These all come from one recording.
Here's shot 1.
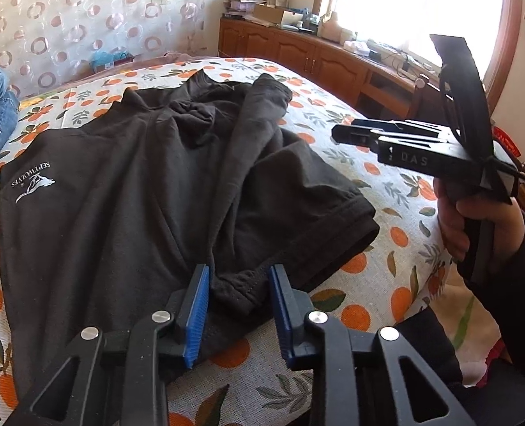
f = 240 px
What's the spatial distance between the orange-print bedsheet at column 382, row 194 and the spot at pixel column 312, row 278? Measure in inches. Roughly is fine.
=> The distance is about 5 inches.
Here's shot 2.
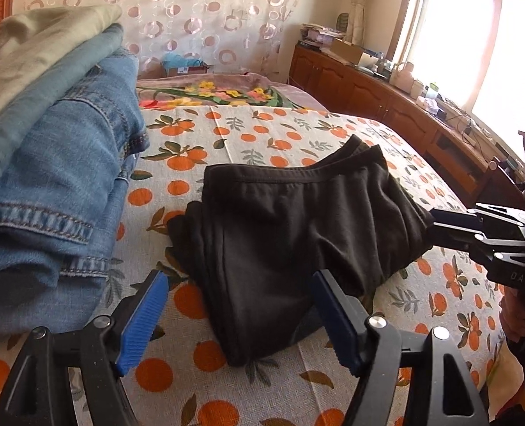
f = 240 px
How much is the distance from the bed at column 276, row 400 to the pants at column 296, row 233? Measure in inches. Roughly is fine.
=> It comes to 4 inches.
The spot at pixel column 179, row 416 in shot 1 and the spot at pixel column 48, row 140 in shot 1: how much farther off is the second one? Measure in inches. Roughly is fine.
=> Roughly 3 inches.
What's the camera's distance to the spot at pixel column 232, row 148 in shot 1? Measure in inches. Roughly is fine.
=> It's roughly 7 inches from the lens.
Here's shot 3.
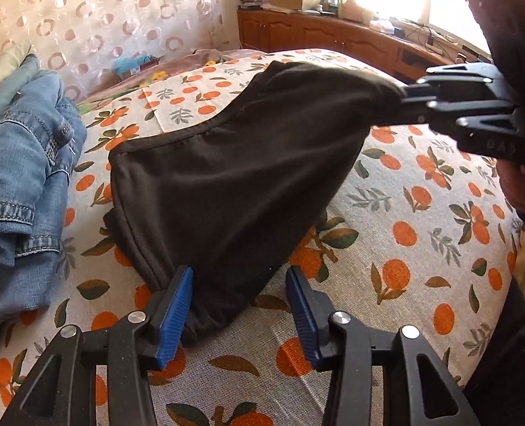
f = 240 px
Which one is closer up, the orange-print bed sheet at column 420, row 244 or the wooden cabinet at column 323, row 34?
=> Looks like the orange-print bed sheet.
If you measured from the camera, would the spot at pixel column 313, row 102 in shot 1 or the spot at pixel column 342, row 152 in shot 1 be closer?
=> The spot at pixel column 342, row 152 in shot 1, it seems.
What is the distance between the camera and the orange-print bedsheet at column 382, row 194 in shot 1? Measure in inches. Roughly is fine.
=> Around 9 inches.
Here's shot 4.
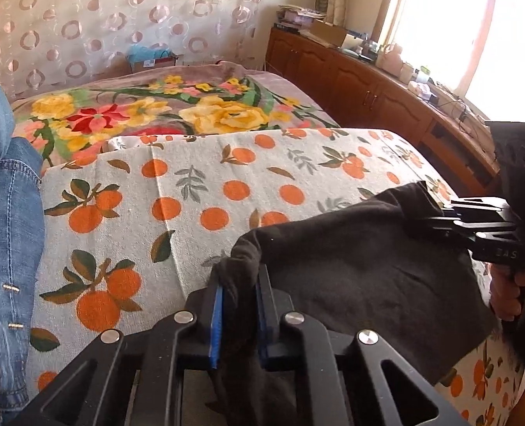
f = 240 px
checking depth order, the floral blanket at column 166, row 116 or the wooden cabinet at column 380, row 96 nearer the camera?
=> Looks like the floral blanket.
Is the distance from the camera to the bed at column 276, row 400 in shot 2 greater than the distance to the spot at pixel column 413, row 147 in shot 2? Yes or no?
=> No
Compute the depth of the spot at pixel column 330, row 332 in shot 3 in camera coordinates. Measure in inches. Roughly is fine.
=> 3 inches, roughly.
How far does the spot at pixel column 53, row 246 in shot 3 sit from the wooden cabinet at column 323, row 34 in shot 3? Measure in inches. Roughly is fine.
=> I get 68 inches.
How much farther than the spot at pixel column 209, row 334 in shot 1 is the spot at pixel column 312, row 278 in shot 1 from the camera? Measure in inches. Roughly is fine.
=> 1 inch, approximately.
